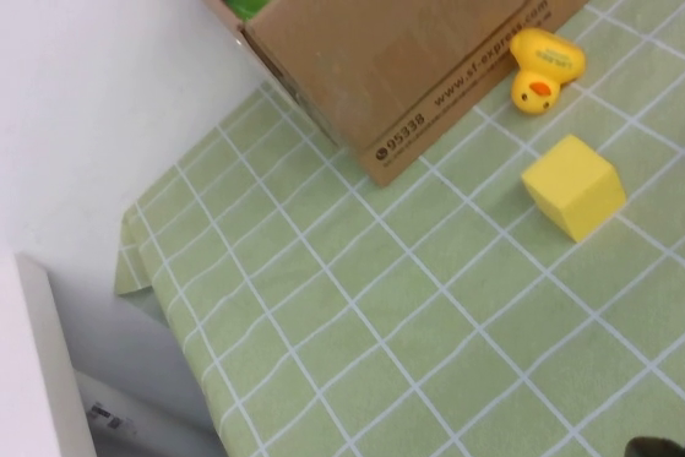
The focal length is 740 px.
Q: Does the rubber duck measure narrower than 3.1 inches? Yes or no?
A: yes
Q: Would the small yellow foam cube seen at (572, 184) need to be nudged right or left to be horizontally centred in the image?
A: left
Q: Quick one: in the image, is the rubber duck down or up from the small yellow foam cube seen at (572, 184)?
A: up
